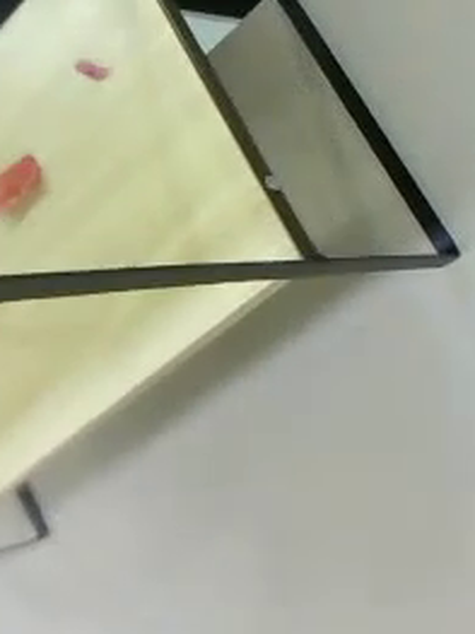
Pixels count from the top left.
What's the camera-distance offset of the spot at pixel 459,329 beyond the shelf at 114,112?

From the viewpoint, the spot at pixel 459,329 is farther than the shelf at 114,112 by approximately 9.5 centimeters.

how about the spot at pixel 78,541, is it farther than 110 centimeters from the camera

No.

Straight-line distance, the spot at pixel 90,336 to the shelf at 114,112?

The estimated distance from the shelf at 114,112 to the spot at pixel 90,336 is 10.3 centimeters.

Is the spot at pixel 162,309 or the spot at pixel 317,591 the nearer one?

Between the spot at pixel 317,591 and the spot at pixel 162,309, the nearer to the camera turns out to be the spot at pixel 162,309.

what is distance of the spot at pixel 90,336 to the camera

The camera depth at the spot at pixel 90,336 is 40.4 centimeters.

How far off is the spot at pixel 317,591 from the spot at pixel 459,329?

The spot at pixel 317,591 lies at a distance from the spot at pixel 459,329 of about 20.5 centimeters.

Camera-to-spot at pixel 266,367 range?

The distance between the lens and the spot at pixel 266,367 is 54.4 centimeters.

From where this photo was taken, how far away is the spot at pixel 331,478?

The camera depth at the spot at pixel 331,478 is 53.1 centimeters.

